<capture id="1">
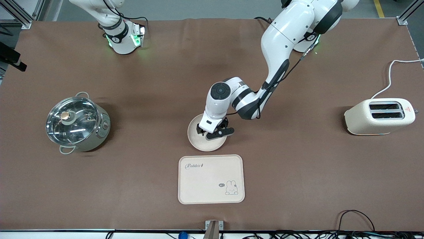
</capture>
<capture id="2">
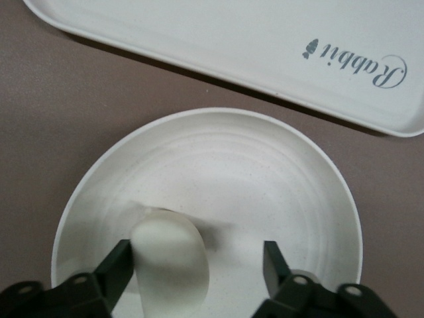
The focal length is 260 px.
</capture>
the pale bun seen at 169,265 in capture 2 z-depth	0.14 meters
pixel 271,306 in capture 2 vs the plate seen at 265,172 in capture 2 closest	Pixel 271,306 in capture 2
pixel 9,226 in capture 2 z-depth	0.16 meters
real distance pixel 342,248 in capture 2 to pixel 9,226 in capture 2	0.22 meters
